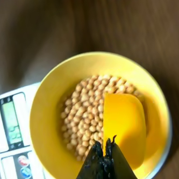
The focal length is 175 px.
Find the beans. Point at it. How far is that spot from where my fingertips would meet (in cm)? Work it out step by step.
Where the fingertips would meet: pixel (99, 159), depth ≈ 9.5 cm
Beans: pixel (85, 108), depth ≈ 18.4 cm
Ahead = object depth - fingertip depth = 18.4 - 9.5 = 8.9 cm
Right of the fingertips ≈ -1.4 cm
Down from the fingertips ≈ -2.2 cm
Distance = sqrt(ahead^2 + right^2 + down^2) = sqrt(8.9^2 + (-1.4)^2 + (-2.2)^2) = 9.3 cm
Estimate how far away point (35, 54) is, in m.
0.245
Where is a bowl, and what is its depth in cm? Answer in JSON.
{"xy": [50, 91], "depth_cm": 17.0}
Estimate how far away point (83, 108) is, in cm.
18.3
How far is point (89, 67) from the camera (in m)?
0.173
